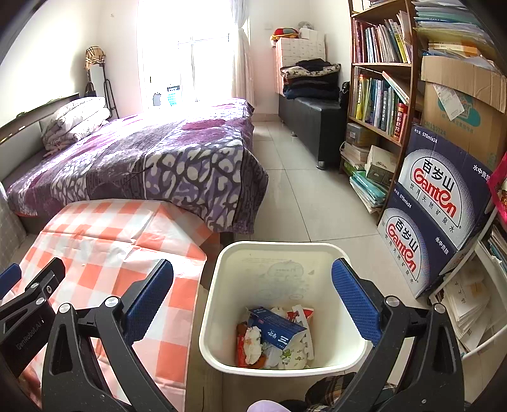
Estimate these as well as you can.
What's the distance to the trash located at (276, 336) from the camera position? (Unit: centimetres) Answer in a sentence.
The distance from the camera to the trash located at (276, 336) comes out to 35.3 cm.
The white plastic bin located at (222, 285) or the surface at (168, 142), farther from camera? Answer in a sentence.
Looking at the white plastic bin located at (222, 285) and the surface at (168, 142), the one further back is the surface at (168, 142).
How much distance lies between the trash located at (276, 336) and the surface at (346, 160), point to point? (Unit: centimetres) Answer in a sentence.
Going straight from the trash located at (276, 336) to the surface at (346, 160) covers 94.1 cm.
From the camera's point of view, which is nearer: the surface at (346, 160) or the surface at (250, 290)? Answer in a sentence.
Between the surface at (346, 160) and the surface at (250, 290), the one more in the foreground is the surface at (250, 290).
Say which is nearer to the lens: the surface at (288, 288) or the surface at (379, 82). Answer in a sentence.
In this photo, of the surface at (288, 288) and the surface at (379, 82), the one closer to the camera is the surface at (288, 288).
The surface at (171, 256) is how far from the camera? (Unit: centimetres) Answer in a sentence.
The image puts the surface at (171, 256) at a depth of 33.7 cm.
